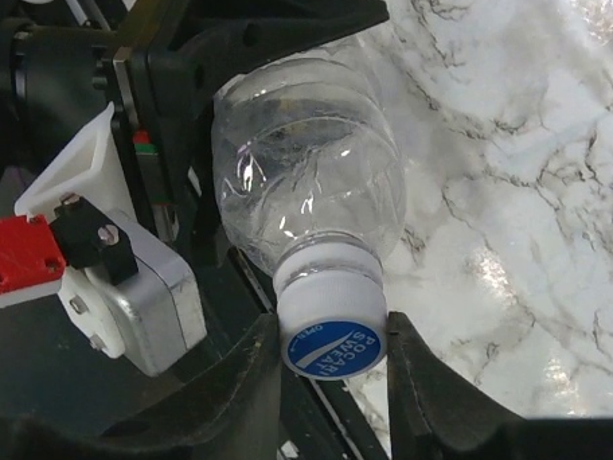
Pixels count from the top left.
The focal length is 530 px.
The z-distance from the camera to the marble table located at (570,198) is 31.0 cm.
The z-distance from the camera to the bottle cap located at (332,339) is 13.4 cm.
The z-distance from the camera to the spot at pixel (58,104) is 20.2 cm.
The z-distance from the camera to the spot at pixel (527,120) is 31.2 cm.
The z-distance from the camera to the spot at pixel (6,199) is 55.6 cm.
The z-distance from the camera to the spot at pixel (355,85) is 20.0 cm.
